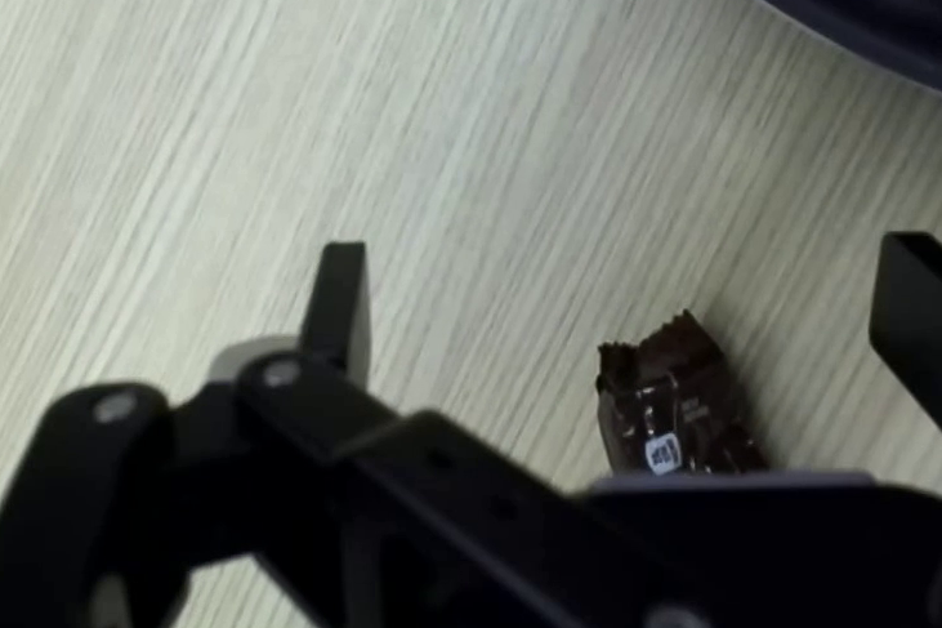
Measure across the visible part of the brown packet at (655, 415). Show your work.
Actual size ~ 3.4 cm
Opposite edges: (601, 435), (742, 384)
Size in the image = sqrt((742 - 601)**2 + (435 - 384)**2) = 150 px
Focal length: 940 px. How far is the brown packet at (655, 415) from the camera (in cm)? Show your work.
Distance = focal length * actual size / size in the image = 940 * 3.4 / 150 = 21.3 cm
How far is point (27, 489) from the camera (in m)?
0.095
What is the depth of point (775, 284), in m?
0.220
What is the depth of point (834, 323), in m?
0.215
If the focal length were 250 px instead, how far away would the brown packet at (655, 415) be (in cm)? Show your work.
Distance = focal length * actual size / size in the image = 250 * 3.4 / 150 = 5.7 cm
